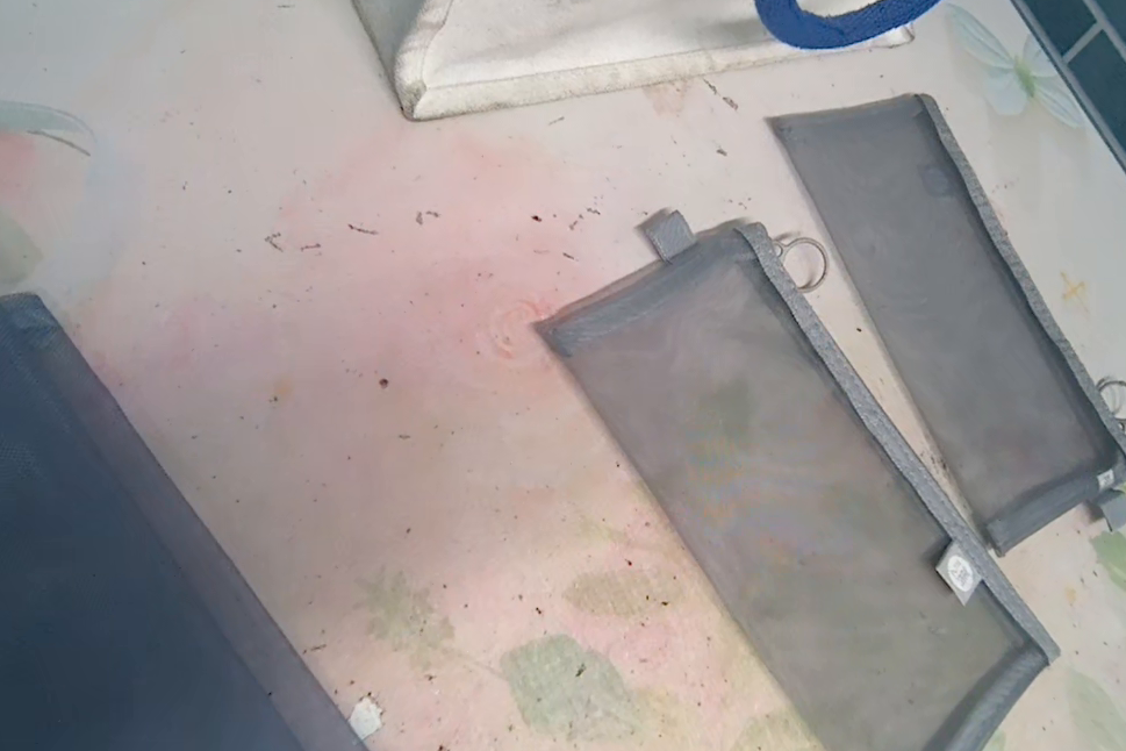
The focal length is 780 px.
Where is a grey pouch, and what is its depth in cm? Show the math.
Position in the image: (1033, 444)
Edge pixels: (844, 110), (1070, 508)
Size in the image = √((1070 − 844)² + (508 − 110)²) = 458 px
Physical size ≈ 22.5 cm
Depth = focal length × physical size / size in the image = 780 × 22.5 / 458 = 38.3 cm
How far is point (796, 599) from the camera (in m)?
0.310
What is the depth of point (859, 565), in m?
0.326
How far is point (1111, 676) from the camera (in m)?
0.360
